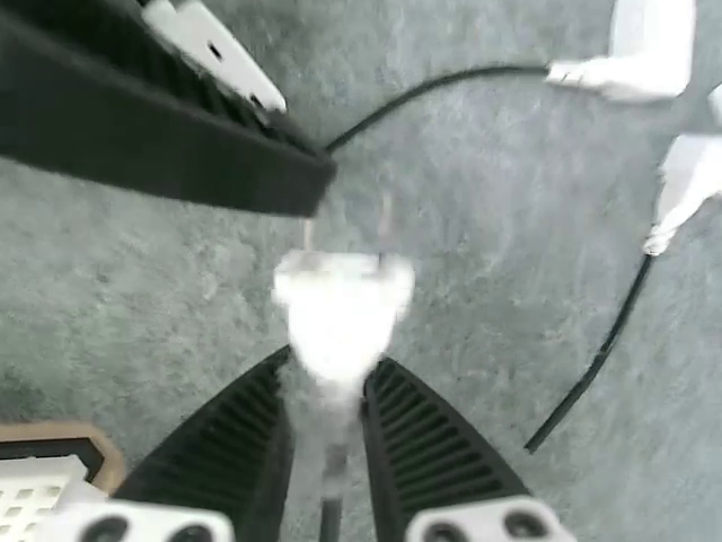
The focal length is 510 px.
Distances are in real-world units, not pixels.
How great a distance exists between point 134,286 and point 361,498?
0.485 ft

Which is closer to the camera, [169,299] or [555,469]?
[169,299]

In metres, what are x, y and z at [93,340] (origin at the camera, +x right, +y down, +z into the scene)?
(-0.115, 0.029, 0.211)

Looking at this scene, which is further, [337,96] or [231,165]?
[337,96]

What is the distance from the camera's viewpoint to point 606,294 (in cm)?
26.6

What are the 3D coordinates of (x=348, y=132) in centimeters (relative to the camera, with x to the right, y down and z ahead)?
(-1.0, -5.9, 21.8)

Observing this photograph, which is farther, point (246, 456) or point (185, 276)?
point (185, 276)

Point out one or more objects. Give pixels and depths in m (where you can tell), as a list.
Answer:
- white two-prong plug [340, 306]: 0.109 m
- cord [329, 514]

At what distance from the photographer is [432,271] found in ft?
0.79

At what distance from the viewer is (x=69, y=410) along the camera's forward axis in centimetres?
21.4

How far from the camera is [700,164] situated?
0.772 feet

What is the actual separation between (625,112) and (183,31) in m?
0.20

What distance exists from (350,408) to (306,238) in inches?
4.58

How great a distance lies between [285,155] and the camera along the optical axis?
2.85 inches

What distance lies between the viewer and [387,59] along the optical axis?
8.59 inches

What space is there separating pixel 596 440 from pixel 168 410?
0.22 m

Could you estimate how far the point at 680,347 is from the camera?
11.20 inches

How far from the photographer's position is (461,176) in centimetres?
23.6
